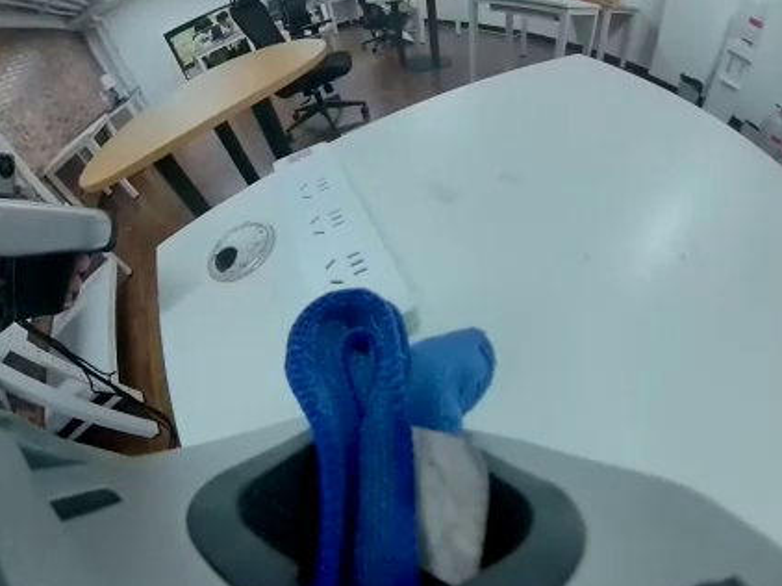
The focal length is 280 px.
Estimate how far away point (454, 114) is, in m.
0.294
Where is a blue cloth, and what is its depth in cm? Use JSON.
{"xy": [360, 388], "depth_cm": 8.1}
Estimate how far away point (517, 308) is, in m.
0.152
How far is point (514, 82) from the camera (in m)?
0.334
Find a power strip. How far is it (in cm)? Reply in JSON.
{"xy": [340, 251], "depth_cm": 16.0}
